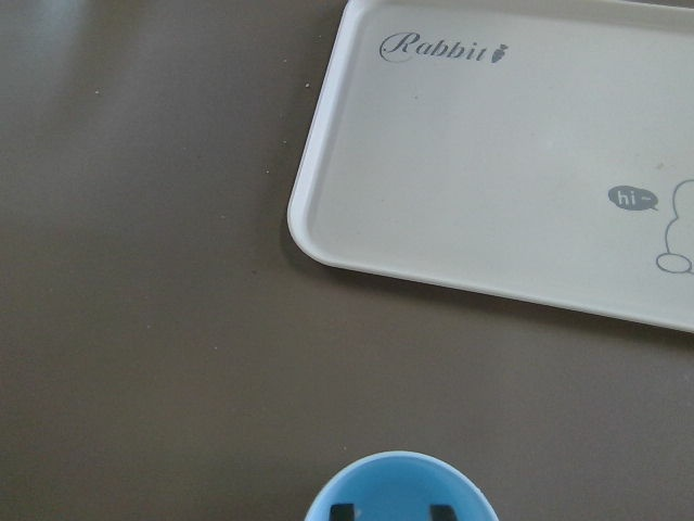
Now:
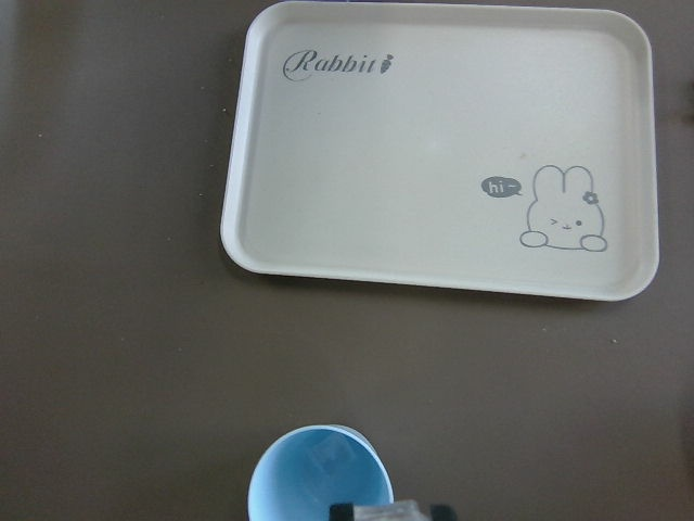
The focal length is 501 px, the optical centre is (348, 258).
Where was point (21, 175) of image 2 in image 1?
[70, 131]
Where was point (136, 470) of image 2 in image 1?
[139, 494]
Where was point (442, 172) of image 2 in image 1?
[560, 174]
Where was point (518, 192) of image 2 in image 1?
[654, 207]
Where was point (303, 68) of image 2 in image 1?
[402, 50]
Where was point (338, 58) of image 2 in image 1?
[444, 43]
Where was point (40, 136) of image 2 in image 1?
[100, 93]
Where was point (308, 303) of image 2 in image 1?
[383, 309]
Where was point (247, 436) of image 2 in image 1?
[288, 469]
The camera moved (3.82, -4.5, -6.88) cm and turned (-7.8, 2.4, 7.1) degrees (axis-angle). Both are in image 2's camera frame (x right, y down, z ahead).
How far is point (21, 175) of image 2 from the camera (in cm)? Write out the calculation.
Match in image 1: (70, 131)
Lens distortion: small
Without the rotation = (70, 131) rotated by (7.8, -2.4, -7.1) degrees = (11, 91)
Shift in y = 91 - 175 = -84 px
Pixels from centre = 91 - 258 = -167 px
Depth = (focal length * move down - pixels from centre * move ahead) / shift = (501 * (-4.5) - (-167) * (-6.88)) / (-84) = (-2254.5 - 1148.96) / (-84) = -3403.46 / (-84) = 40.5 cm
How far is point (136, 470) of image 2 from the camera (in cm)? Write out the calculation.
Match in image 1: (139, 494)
Lens distortion: small
Without the rotation = (139, 494) rotated by (7.8, -2.4, -7.1) degrees = (152, 442)
Shift in y = 442 - 470 = -28 px
Pixels from centre = 442 - 258 = 184 px
Depth = (focal length * move down - pixels from centre * move ahead) / shift = (501 * (-4.5) - 184 * (-6.88)) / (-28) = (-2254.5 - (-1265.92)) / (-28) = -988.58 / (-28) = 35.3 cm
